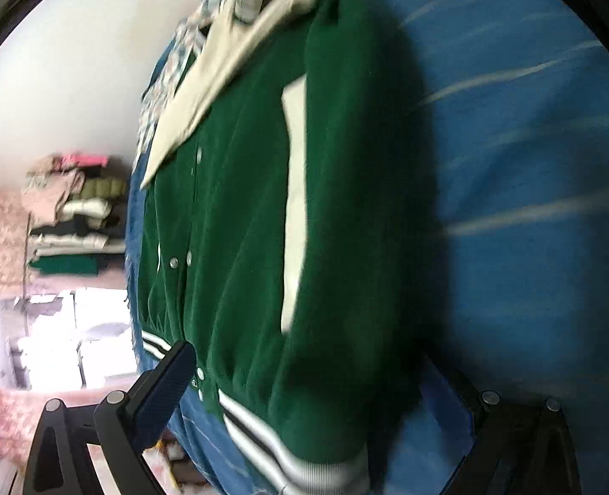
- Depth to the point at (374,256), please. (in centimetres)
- 9.1 cm.
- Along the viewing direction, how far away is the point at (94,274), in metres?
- I'd say 1.475 m.
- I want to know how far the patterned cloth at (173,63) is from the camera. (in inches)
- The depth is 23.2 in.
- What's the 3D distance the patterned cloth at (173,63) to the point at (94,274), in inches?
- Roughly 65.1 in.
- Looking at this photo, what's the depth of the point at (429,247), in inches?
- Close to 3.7 in.
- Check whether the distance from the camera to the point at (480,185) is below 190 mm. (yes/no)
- yes
